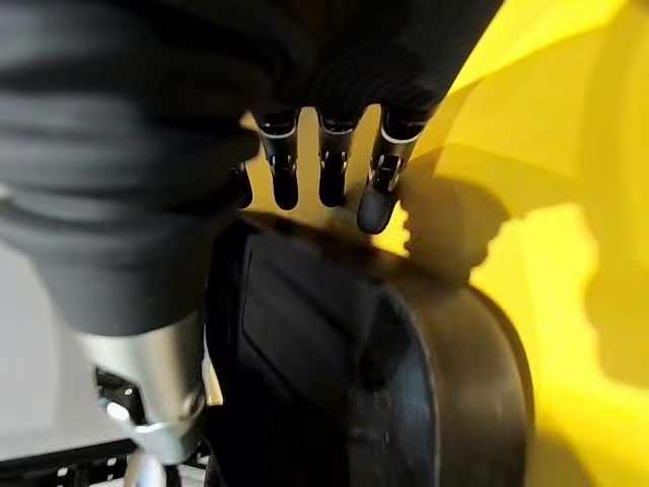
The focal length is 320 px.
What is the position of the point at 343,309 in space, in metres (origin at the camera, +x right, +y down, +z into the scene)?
(0.018, 0.027, 0.167)

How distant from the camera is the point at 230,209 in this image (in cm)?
6.1

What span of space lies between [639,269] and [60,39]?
13.3 cm

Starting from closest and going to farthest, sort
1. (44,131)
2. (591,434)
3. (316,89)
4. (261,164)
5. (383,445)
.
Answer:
(44,131), (316,89), (591,434), (383,445), (261,164)

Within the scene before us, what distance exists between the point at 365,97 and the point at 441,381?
76 mm

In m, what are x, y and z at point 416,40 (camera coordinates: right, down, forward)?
(0.021, -0.044, 0.064)

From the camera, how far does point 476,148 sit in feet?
0.387

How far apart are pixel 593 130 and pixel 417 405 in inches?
4.33

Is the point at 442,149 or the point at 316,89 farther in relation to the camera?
the point at 442,149

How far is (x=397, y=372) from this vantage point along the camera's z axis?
0.450 ft

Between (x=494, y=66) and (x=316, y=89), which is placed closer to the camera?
(x=316, y=89)

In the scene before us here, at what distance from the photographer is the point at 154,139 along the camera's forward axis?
0.148ft

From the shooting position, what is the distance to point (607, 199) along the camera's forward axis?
91 mm

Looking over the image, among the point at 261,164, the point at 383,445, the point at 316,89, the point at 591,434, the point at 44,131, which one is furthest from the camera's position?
the point at 261,164

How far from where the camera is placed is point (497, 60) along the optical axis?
0.108 m

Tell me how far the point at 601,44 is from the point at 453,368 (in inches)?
3.90

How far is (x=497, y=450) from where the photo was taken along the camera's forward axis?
9.2cm

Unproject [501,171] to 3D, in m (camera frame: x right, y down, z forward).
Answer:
(0.067, -0.030, 0.112)

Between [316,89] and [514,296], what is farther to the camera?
[514,296]

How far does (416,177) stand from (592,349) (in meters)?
0.086

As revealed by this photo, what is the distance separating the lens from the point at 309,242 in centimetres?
17.7

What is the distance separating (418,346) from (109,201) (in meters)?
0.080

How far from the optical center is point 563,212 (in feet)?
0.327
